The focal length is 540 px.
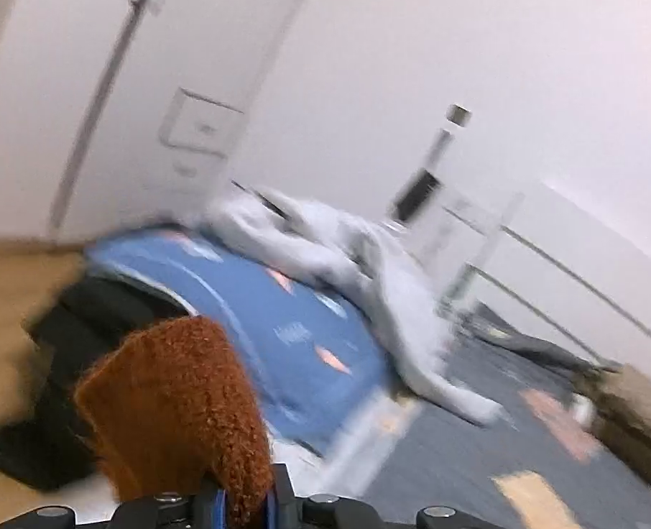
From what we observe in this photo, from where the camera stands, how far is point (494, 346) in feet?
4.789

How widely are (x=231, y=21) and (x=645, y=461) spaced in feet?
6.163

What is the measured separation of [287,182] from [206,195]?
36.1 centimetres

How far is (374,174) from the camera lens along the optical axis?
1924 millimetres

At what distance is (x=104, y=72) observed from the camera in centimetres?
142.2

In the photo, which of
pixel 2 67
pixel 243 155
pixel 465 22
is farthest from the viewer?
pixel 243 155

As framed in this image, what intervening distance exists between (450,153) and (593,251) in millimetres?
585

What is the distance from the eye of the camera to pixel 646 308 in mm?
1466

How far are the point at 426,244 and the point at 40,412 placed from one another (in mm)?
1362

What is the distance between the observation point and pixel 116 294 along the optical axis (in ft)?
2.323

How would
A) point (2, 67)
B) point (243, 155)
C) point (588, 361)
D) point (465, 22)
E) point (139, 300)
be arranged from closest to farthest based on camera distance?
point (139, 300), point (2, 67), point (588, 361), point (465, 22), point (243, 155)

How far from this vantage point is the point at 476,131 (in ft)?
5.785

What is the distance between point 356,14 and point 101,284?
1.624m

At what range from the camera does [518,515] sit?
2.274 ft

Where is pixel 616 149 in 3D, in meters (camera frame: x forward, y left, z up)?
(1.548, -0.958, 0.401)

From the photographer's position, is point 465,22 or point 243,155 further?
point 243,155

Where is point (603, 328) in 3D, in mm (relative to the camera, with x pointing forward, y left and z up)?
(1511, -876, -166)

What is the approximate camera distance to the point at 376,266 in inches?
36.56

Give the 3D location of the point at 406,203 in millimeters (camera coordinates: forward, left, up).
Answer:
(1858, -283, 217)

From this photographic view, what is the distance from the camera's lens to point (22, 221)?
4.793 ft

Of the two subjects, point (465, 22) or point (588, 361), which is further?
point (465, 22)

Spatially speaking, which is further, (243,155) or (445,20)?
(243,155)

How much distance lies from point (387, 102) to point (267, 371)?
1.460m
